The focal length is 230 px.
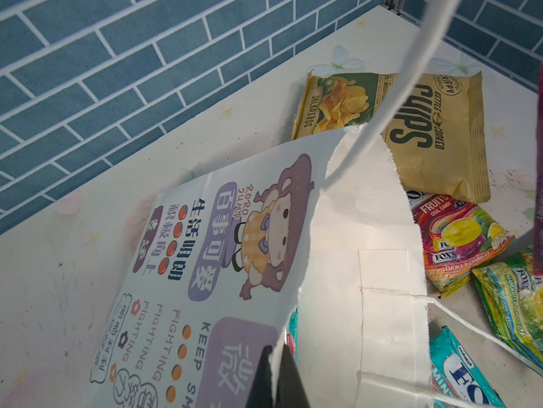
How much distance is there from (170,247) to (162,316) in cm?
7.2

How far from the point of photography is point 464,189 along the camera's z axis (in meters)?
0.292

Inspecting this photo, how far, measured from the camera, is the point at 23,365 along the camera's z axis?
0.313 metres

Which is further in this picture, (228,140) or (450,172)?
(228,140)

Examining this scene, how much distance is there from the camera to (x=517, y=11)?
451mm

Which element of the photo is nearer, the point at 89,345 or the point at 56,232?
the point at 89,345

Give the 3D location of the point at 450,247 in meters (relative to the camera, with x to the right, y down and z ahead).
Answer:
(0.228, 0.053, 0.284)

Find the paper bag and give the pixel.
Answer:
[363, 218]

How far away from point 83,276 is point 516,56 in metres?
0.889

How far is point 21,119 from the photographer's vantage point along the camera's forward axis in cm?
35.3

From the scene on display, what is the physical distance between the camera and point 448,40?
1.846 ft

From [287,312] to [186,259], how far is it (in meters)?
0.128

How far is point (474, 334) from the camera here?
0.268 meters

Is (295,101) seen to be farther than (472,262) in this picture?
Yes

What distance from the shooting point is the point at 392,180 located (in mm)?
145

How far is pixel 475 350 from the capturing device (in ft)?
0.857

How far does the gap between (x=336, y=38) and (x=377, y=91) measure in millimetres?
268

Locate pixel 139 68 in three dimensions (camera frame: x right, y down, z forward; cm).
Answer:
(-21.7, -20.6, 39.8)
